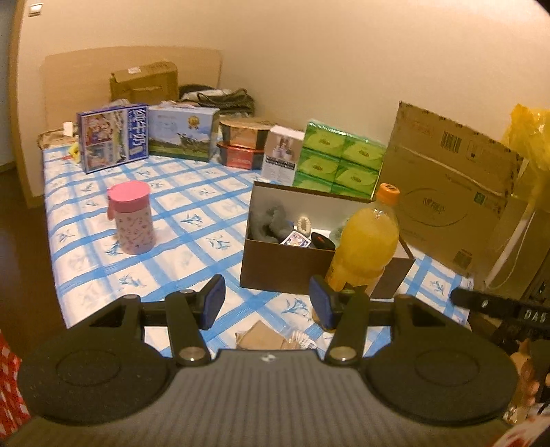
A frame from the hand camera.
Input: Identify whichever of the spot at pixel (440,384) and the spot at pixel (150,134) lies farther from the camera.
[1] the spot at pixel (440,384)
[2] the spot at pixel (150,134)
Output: [2]
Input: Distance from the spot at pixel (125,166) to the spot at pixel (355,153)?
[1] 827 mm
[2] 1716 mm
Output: [1]
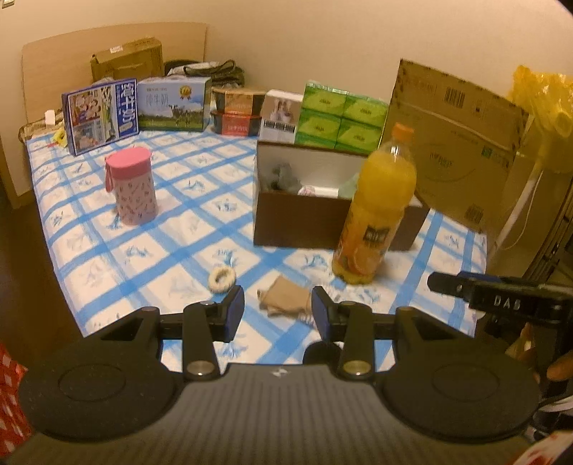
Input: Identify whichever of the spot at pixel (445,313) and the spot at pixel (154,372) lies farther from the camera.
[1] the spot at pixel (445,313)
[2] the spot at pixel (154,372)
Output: [1]
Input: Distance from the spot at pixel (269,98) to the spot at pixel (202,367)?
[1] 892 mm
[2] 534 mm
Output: [1]
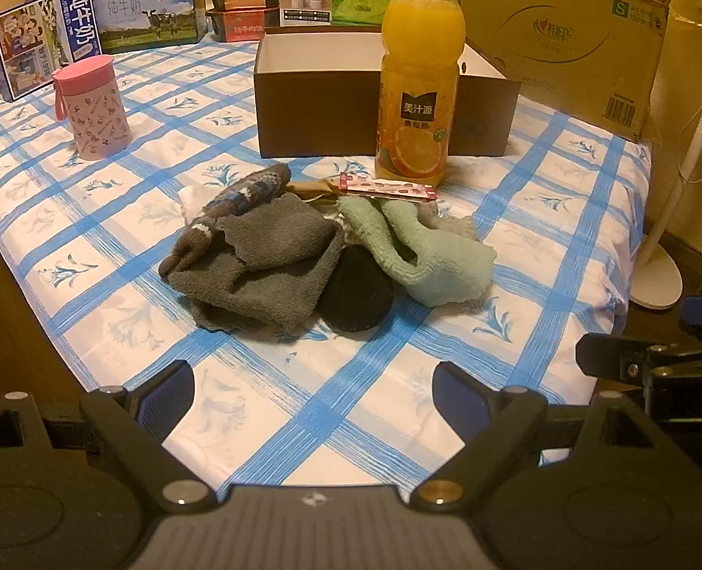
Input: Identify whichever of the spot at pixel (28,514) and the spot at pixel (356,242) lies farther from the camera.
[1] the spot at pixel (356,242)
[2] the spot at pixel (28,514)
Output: [1]
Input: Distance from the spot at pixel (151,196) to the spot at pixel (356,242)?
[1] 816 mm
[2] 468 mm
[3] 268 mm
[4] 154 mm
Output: [3]
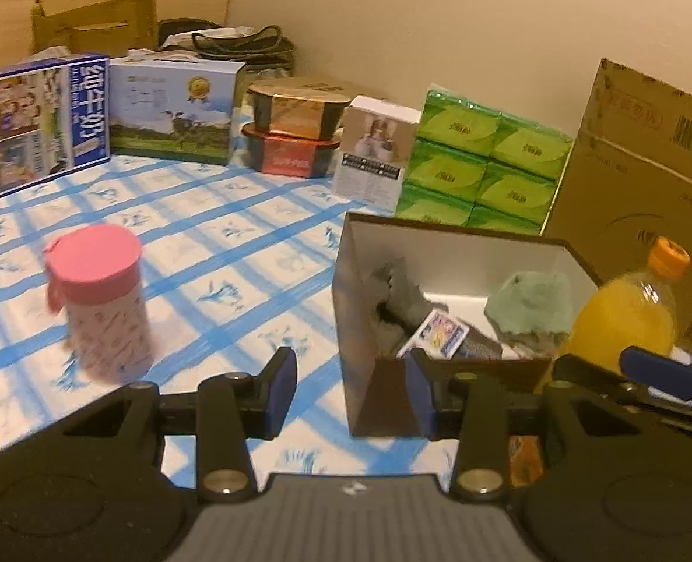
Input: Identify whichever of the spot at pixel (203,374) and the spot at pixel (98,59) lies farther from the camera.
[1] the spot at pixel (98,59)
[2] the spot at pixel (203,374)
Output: [1]
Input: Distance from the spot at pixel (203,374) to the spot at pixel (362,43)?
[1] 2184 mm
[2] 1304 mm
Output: [2]
